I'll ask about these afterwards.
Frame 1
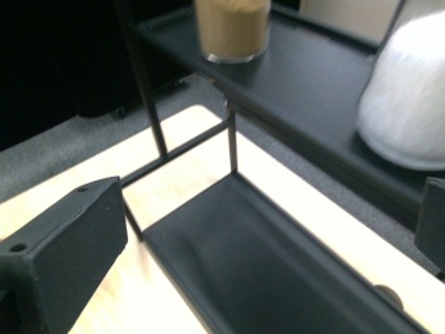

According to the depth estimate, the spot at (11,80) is 1179 mm from the camera.
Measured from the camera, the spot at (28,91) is 1235 mm away.
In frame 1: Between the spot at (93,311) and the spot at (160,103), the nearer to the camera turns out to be the spot at (93,311).
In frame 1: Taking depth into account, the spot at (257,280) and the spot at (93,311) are 226 mm apart.
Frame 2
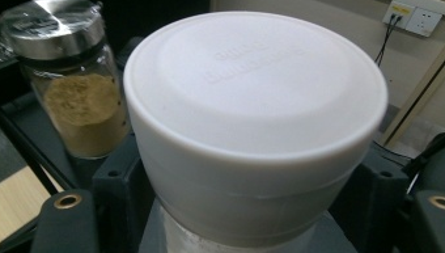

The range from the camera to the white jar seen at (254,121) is 55 mm.
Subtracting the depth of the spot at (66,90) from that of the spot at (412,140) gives 1619 mm.
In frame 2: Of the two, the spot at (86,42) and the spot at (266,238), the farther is the spot at (86,42).
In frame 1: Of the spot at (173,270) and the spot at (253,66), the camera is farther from the spot at (173,270).
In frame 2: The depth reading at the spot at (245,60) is 69 mm.
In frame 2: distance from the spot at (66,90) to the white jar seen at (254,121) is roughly 166 mm
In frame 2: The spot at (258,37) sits 76 mm from the camera.
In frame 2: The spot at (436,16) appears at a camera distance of 1369 mm.
